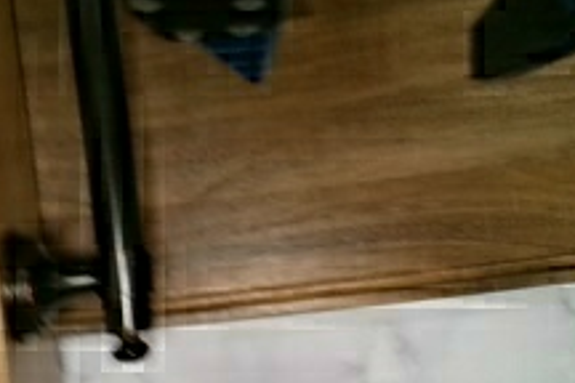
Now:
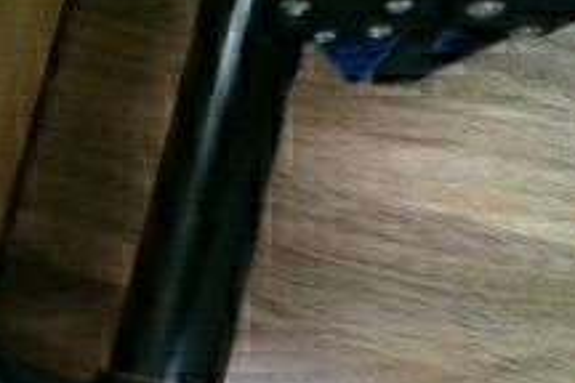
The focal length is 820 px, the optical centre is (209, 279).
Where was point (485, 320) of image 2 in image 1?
[192, 168]
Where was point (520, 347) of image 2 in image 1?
[213, 175]
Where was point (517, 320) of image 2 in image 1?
[208, 162]
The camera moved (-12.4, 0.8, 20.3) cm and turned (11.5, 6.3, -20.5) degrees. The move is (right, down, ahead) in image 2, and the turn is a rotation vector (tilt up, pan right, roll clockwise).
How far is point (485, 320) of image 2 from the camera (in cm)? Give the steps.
Same point in image 1: (192, 168)
Lens distortion: small
With the camera's turn undone = (192, 168) rotated by (-11.5, -6.3, 20.5) degrees = (114, 315)
Disparity in x = 114 - 485 = -371 px
Pixels from centre = 114 - 209 = -95 px
Depth = (focal length * move right - pixels from centre * move ahead) / disparity = (820 * (-12.4) - (-95) * 20.3) / (-371) = (-10168 - (-1928.5)) / (-371) = -8239.5 / (-371) = 22.2 cm
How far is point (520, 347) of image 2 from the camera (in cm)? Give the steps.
Same point in image 1: (213, 175)
Lens distortion: small
With the camera's turn undone = (213, 175) rotated by (-11.5, -6.3, 20.5) degrees = (131, 329)
Disparity in x = 131 - 520 = -389 px
Pixels from centre = 131 - 209 = -78 px
Depth = (focal length * move right - pixels from centre * move ahead) / disparity = (820 * (-12.4) - (-78) * 20.3) / (-389) = (-10168 - (-1583.4)) / (-389) = -8584.6 / (-389) = 22.1 cm
